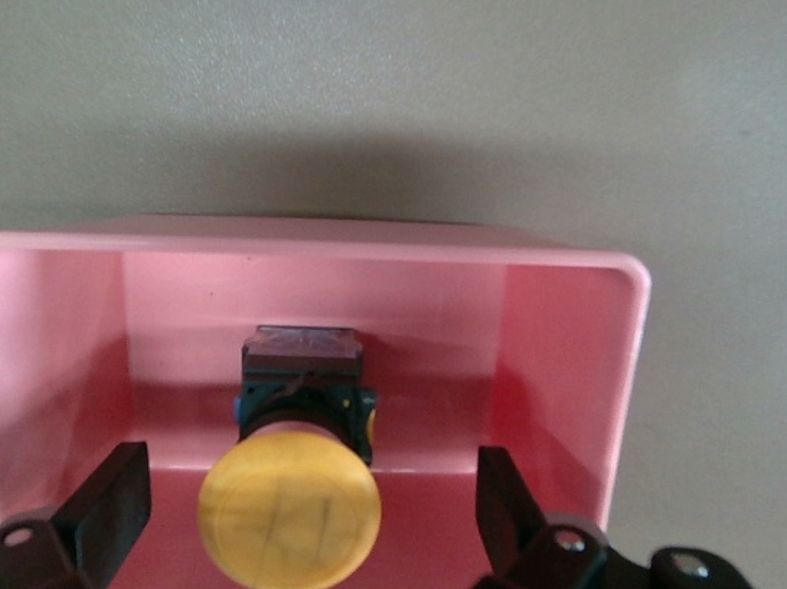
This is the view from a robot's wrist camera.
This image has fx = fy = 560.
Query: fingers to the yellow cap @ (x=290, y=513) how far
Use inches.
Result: 2 in
